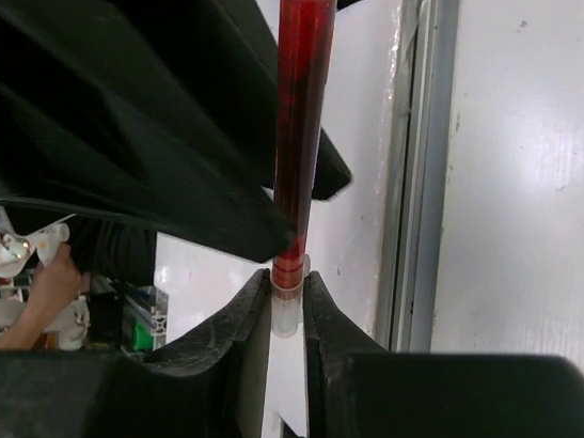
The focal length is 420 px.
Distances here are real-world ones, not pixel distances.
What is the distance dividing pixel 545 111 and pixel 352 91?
0.165 meters

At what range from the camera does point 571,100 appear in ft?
0.733

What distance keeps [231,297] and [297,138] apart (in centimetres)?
47.7

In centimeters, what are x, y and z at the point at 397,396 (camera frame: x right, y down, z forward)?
(0.8, 1.3, 3.1)

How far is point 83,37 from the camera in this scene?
7.9 cm

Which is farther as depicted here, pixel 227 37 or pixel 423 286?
pixel 423 286

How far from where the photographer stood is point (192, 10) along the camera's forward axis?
4.47 inches

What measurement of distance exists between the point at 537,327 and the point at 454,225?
0.081m

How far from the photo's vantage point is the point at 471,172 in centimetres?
27.3

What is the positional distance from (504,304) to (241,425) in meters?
0.219

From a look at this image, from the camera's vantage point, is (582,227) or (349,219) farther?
(349,219)

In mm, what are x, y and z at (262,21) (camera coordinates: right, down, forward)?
(-9, -58, 123)

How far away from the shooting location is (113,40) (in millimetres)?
83

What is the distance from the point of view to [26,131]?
11.0 centimetres

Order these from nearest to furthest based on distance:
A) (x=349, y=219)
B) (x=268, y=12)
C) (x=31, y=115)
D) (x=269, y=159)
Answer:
(x=31, y=115) < (x=269, y=159) < (x=349, y=219) < (x=268, y=12)

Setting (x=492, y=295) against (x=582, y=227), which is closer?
(x=582, y=227)

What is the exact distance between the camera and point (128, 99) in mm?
84

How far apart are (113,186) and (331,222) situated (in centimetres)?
28.6

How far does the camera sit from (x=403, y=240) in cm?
32.1

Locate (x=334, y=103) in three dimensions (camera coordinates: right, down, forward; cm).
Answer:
(3.9, -10.5, 38.2)

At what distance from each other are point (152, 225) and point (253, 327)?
3.6cm

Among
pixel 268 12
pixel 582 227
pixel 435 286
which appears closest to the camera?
pixel 582 227

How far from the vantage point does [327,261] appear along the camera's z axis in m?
0.382
